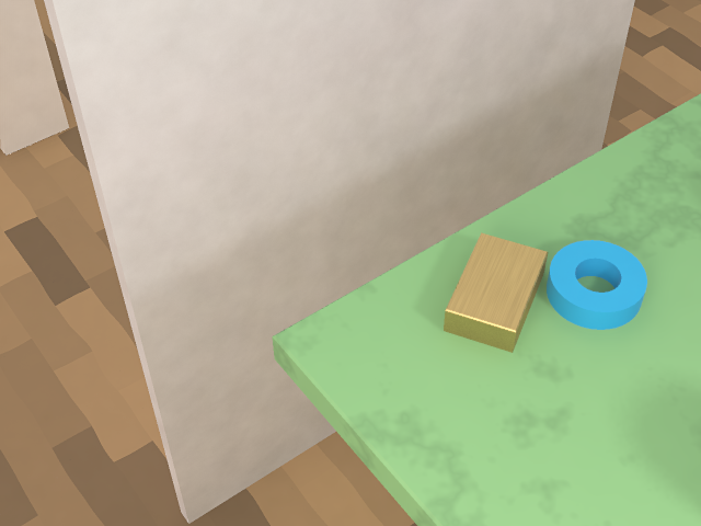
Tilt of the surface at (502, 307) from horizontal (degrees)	0
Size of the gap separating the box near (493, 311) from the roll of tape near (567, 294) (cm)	0.4
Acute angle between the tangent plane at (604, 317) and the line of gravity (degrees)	2
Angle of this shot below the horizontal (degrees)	48
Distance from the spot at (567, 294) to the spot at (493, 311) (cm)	5.7
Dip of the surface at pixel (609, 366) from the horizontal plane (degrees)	0
